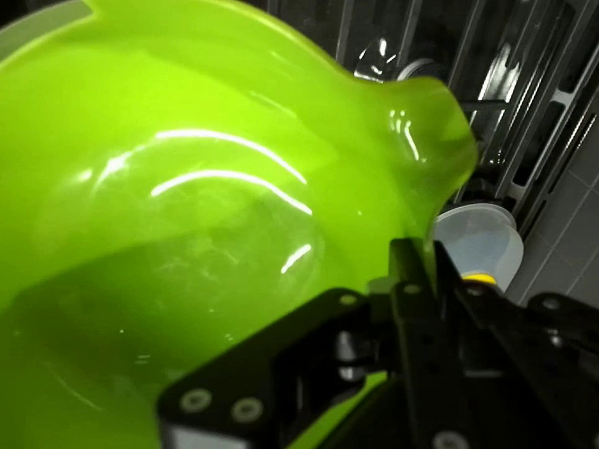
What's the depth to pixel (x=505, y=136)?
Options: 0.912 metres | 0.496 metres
0.496 metres

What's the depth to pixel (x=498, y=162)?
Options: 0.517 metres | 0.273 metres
0.517 metres

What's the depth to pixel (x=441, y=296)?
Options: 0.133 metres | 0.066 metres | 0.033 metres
0.133 metres

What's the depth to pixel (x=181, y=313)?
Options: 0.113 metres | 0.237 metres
0.237 metres

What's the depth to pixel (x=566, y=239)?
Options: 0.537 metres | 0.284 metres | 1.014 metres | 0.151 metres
0.537 metres

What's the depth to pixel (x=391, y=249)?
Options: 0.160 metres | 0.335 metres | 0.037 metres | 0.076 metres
0.160 metres

